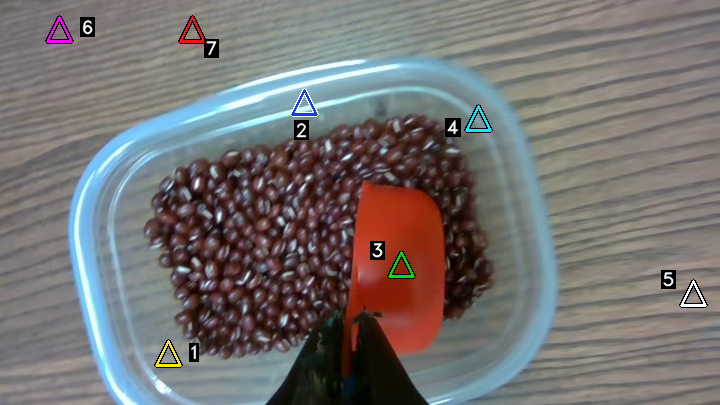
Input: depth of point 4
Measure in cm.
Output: 18.5 centimetres
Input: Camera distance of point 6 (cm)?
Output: 20.1 centimetres
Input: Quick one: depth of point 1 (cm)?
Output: 19.9 centimetres
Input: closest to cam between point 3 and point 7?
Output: point 3
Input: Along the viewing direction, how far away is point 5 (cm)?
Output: 17.9 centimetres
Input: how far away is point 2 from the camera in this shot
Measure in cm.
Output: 19.0 centimetres
